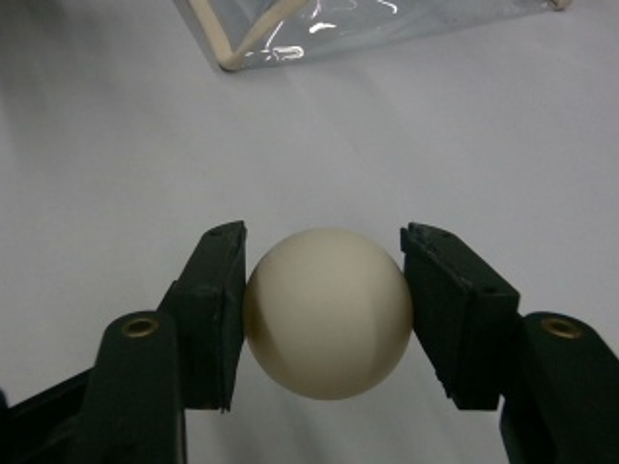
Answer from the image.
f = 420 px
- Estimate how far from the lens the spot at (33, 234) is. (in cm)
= 16.1
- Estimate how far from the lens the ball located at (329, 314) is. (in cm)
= 6.9
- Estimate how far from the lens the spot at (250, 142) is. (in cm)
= 19.9
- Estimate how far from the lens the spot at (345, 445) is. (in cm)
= 14.0
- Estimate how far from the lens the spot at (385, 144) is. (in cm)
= 21.0
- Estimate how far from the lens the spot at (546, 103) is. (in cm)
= 24.2
